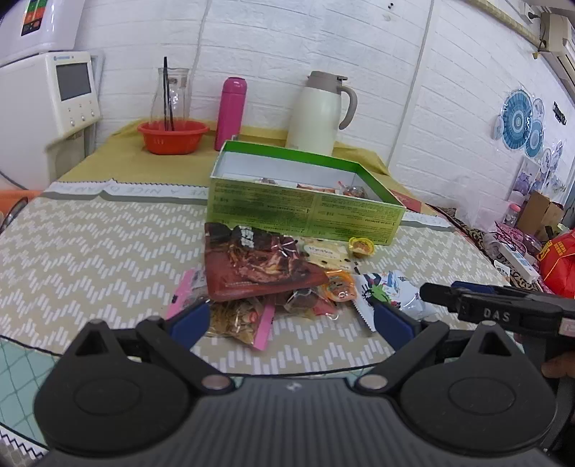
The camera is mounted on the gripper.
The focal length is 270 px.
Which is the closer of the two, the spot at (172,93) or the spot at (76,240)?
the spot at (76,240)

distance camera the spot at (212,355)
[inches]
approximately 7.5 in

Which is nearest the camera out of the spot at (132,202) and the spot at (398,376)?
the spot at (398,376)

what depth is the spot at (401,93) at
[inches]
approximately 29.2 in

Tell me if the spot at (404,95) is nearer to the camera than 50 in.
yes

